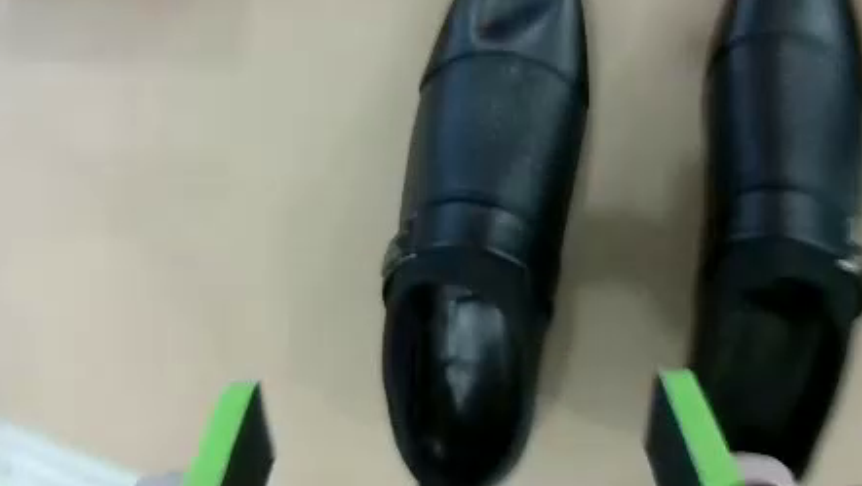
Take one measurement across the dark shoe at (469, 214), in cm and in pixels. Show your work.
Real span ≈ 7.3 cm
Endpoints: (402, 203), (562, 231)
Span in the image = √((562 − 402)² + (231 − 203)²) = 162 px
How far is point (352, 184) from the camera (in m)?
0.393
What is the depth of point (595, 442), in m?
0.374
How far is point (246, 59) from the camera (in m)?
0.402
